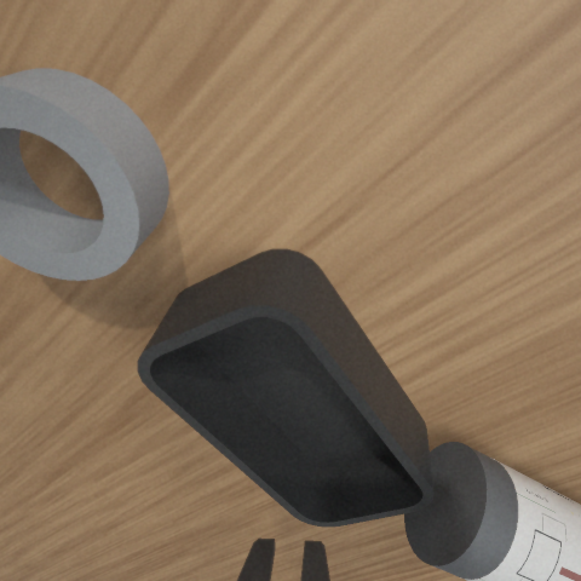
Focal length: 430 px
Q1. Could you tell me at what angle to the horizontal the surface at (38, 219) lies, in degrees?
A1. About 90°

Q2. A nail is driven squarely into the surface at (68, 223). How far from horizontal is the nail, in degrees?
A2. About 0°

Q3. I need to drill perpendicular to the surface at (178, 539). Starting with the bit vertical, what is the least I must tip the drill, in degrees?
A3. About 0°

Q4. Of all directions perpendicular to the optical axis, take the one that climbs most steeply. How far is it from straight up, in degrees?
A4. About 52°

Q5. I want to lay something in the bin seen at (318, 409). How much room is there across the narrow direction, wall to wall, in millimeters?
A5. About 50 mm

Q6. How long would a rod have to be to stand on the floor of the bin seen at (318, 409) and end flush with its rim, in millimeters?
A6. About 24 mm

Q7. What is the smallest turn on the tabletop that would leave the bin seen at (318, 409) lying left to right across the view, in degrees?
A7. About 57°

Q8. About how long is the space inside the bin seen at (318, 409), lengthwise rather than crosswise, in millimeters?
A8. About 99 mm

